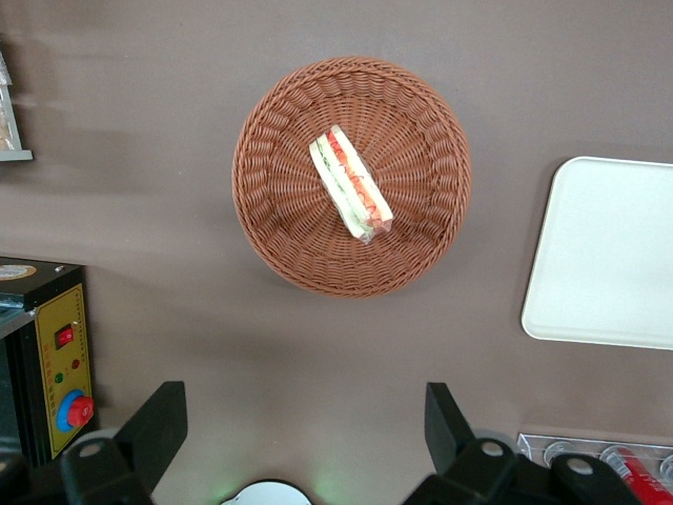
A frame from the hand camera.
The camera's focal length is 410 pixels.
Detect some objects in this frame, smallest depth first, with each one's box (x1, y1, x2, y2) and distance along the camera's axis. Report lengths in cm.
wrapped sandwich: [309, 125, 393, 243], 44.6 cm
brown wicker basket: [232, 57, 471, 297], 52.6 cm
black and yellow machine: [0, 257, 95, 467], 53.7 cm
white tray: [522, 157, 673, 349], 57.9 cm
clear plastic container: [517, 433, 673, 492], 66.8 cm

